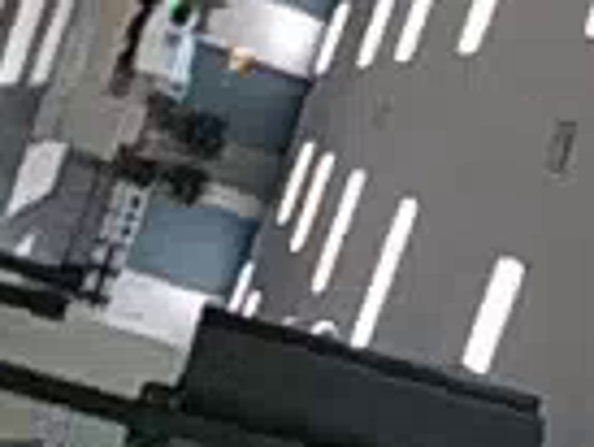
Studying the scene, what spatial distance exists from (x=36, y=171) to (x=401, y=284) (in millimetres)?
2804

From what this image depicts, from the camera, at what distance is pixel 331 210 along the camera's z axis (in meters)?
9.415

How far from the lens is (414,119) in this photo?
7.328 m

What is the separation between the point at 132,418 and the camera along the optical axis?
160.0 cm

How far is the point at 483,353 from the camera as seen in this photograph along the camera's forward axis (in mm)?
4437

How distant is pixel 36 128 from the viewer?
6.469m

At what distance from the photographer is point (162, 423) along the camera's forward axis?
161.2 centimetres

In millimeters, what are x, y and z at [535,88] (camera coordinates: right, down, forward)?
(1284, -722, 4915)

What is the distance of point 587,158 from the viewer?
3.996m

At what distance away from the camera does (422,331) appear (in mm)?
5505

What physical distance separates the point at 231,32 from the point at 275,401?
11679 millimetres

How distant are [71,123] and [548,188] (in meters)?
3.753

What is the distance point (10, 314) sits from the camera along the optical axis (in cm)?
256.2

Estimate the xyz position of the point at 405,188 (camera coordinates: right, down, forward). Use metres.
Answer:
(0.820, -0.260, 6.936)

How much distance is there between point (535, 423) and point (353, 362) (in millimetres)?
384

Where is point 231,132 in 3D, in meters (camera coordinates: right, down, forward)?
(-0.872, -1.288, 13.337)

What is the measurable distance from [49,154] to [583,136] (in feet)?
14.679
